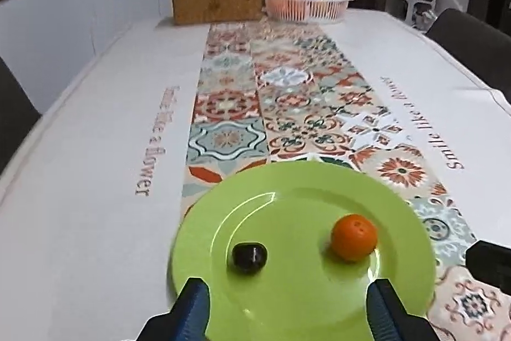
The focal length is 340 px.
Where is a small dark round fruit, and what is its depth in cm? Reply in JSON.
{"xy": [250, 256], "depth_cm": 26.1}
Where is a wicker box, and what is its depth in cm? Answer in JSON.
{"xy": [222, 3], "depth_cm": 81.5}
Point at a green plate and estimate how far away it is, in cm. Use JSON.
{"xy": [296, 316], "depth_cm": 24.5}
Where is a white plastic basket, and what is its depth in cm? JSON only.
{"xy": [290, 3], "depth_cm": 83.2}
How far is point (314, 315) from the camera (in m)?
0.247
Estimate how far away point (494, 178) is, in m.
0.381
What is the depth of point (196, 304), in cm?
10.7
